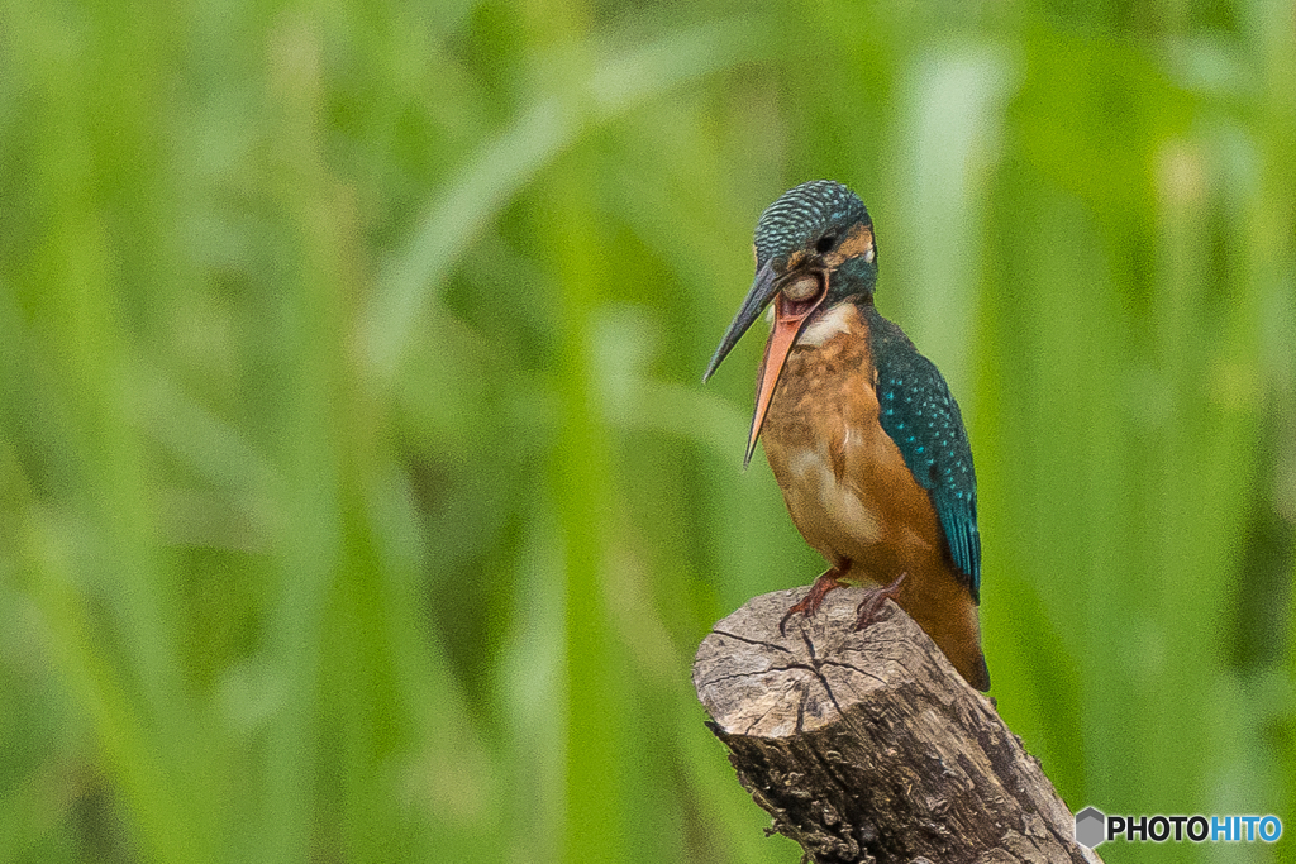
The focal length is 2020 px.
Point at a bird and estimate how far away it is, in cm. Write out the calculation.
Position in the image: (862, 425)
Endpoints: (780, 196), (978, 690)
Span in pixels = √((978 - 780)² + (690 - 196)²) = 532 px
True span ≈ 12.9 cm
Distance = focal length · true span / span in pixels = 2020 · 12.9 / 532 = 49.0 cm
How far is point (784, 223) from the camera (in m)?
0.45
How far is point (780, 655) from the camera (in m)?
0.48
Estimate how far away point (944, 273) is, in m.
0.69
